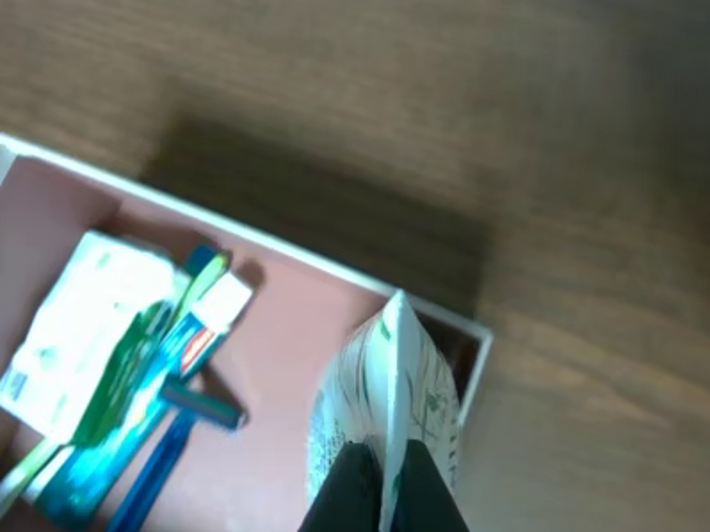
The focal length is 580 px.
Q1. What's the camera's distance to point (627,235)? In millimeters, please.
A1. Estimated at 274 mm.

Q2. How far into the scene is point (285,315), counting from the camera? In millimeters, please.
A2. I'd estimate 283 mm.

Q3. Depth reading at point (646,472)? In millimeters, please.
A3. The camera is 257 mm from point (646,472).

